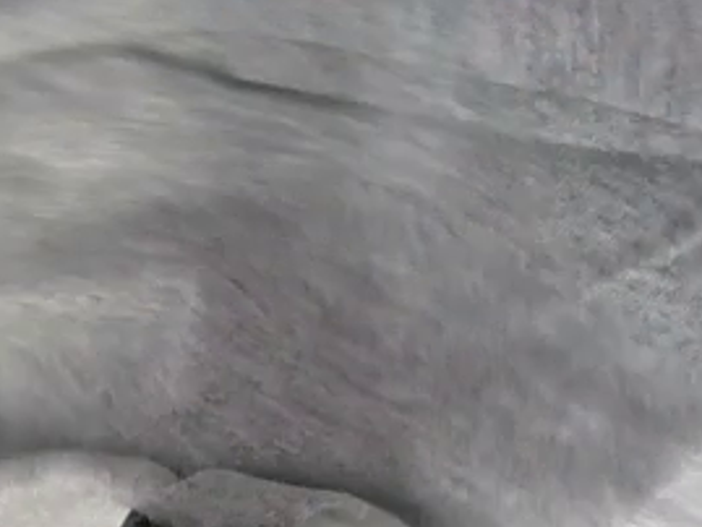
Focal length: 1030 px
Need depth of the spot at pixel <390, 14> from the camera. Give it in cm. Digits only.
12.3
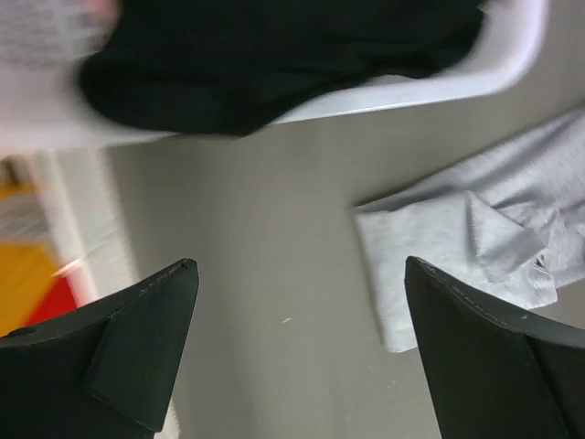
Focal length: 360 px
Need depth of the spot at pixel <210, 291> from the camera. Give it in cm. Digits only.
35.1
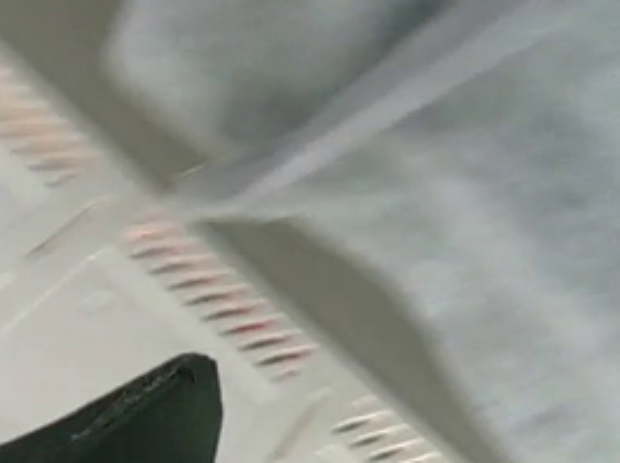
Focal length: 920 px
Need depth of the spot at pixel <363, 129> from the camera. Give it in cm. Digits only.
21.5
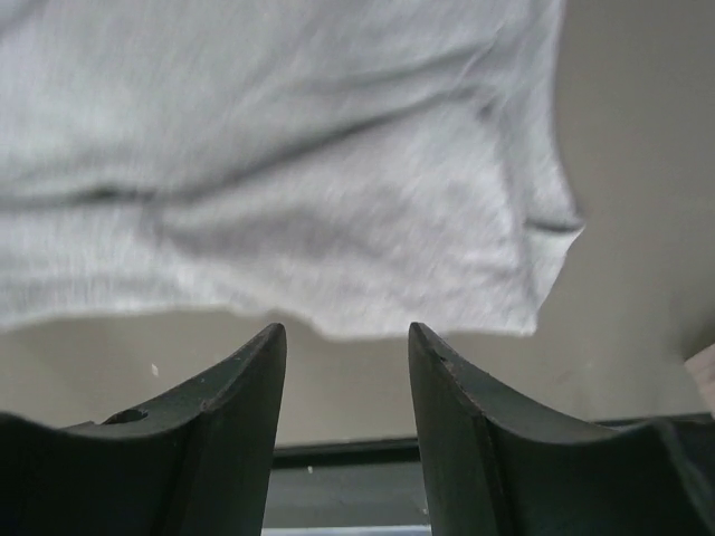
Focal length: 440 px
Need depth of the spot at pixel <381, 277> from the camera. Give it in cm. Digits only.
27.2
